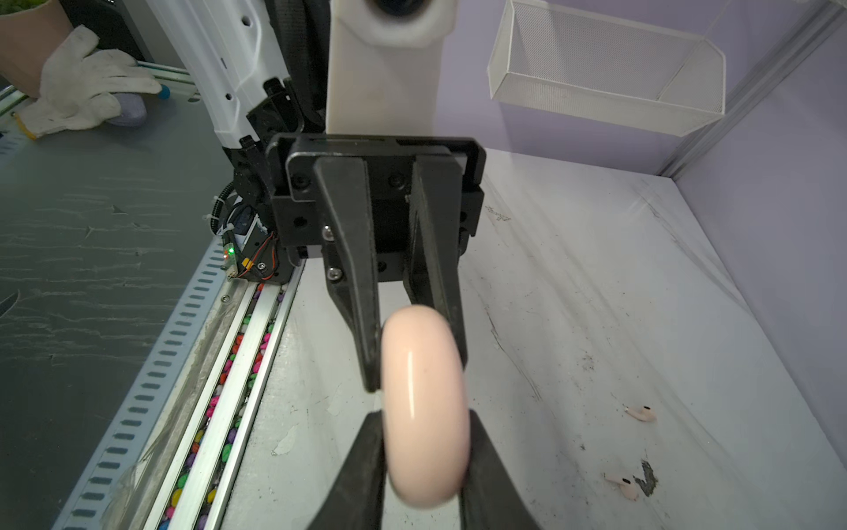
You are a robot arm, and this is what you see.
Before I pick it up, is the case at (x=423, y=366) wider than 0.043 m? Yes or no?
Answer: No
